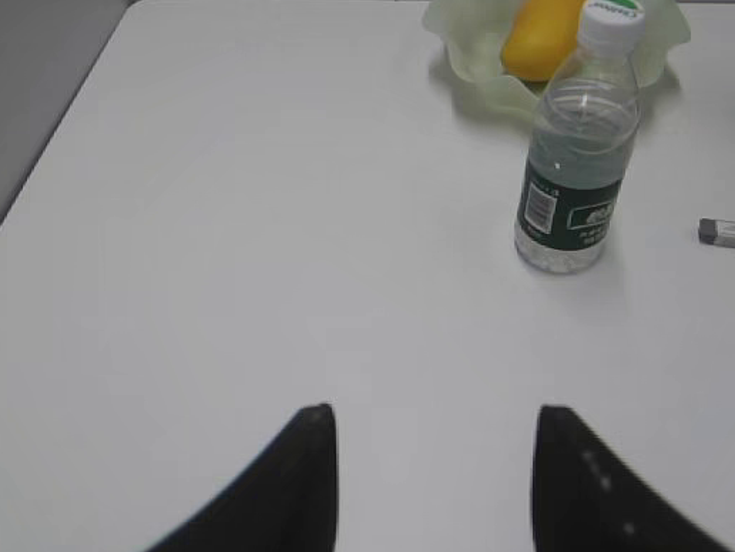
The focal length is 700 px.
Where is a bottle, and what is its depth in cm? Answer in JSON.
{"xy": [586, 119], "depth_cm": 37.4}
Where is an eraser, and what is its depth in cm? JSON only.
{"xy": [720, 233], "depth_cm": 46.8}
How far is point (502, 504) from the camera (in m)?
0.356
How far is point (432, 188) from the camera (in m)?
0.510
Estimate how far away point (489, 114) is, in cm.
56.9
